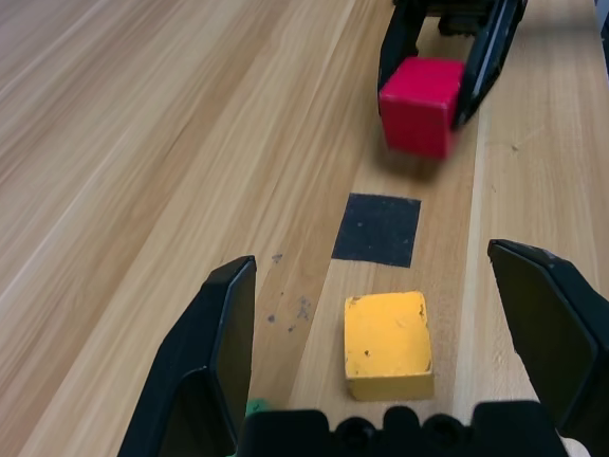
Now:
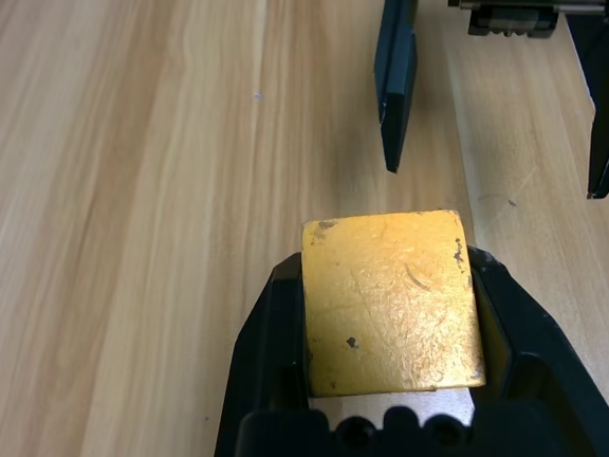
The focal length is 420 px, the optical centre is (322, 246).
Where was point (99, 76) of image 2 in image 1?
[217, 51]
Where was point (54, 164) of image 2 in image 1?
[170, 98]
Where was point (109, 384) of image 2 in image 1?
[162, 229]
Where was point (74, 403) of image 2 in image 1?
[135, 237]
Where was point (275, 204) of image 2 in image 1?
[317, 134]
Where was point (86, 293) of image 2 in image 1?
[165, 173]
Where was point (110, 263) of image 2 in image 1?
[187, 158]
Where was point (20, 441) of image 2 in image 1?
[93, 254]
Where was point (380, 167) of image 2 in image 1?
hidden
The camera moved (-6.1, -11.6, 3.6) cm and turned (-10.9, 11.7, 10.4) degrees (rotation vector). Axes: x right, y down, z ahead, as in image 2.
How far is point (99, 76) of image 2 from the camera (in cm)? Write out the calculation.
In image 1: (217, 51)
Lens distortion: small
Corrected for the turn = (217, 51) rotated by (10.9, -11.7, -10.4) degrees = (50, -45)
Disparity in y = -45 - 76 = -121 px
Pixels from centre = -45 - 246 = -291 px
Depth = (focal length * move down - pixels from centre * move ahead) / disparity = (420 * (-11.6) - (-291) * 3.6) / (-121) = (-4872 - (-1047.6)) / (-121) = -3824.4 / (-121) = 31.6 cm
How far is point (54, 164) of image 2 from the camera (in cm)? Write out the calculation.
In image 1: (170, 98)
Lens distortion: small
Corrected for the turn = (170, 98) rotated by (10.9, -11.7, -10.4) degrees = (4, 23)
Disparity in y = 23 - 164 = -141 px
Pixels from centre = 23 - 246 = -223 px
Depth = (focal length * move down - pixels from centre * move ahead) / disparity = (420 * (-11.6) - (-223) * 3.6) / (-141) = (-4872 - (-802.8)) / (-141) = -4069.2 / (-141) = 28.9 cm
